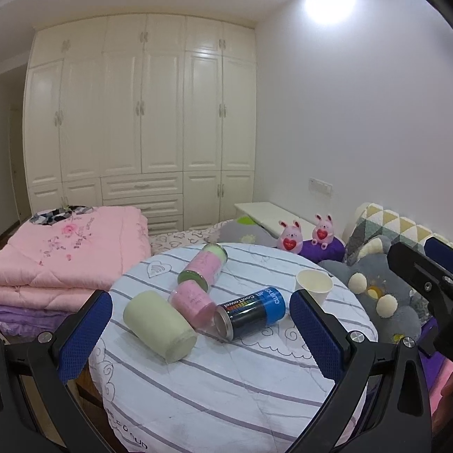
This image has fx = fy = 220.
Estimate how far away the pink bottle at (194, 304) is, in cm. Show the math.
True size ≈ 8.2 cm
Opposite edges: (177, 286), (210, 321)
Size in the image = √((210 − 177)² + (321 − 286)²) = 48 px
Distance = focal length × true size / size in the image = 220 × 8.2 / 48 = 37.6 cm
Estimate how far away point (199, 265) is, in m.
0.422
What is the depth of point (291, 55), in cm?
123.8
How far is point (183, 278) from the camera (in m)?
0.412
